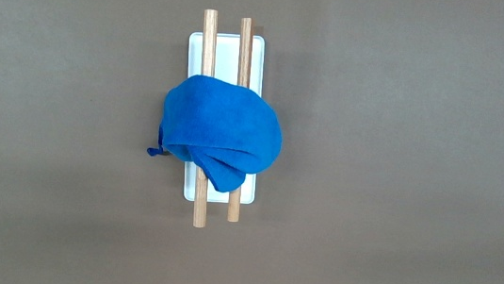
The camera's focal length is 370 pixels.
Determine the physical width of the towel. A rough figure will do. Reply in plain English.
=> About 0.10 meters.
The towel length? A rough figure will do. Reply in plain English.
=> 0.15 meters, roughly.
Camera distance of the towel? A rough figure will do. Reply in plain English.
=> 0.39 meters or so.
